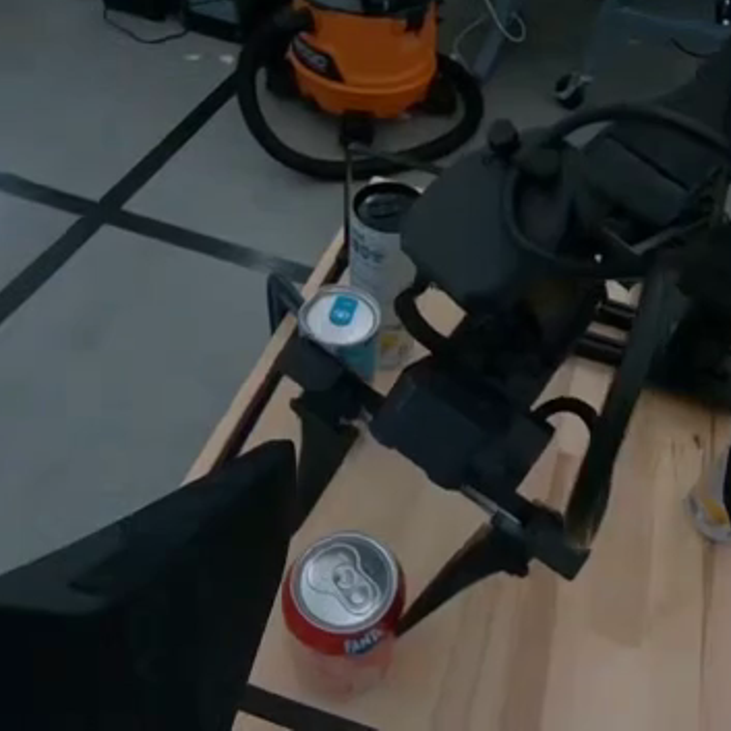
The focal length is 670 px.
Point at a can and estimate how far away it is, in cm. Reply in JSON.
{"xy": [344, 595], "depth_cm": 33.7}
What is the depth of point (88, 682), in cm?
5.5
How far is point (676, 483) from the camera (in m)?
0.602
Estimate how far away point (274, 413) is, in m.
0.537
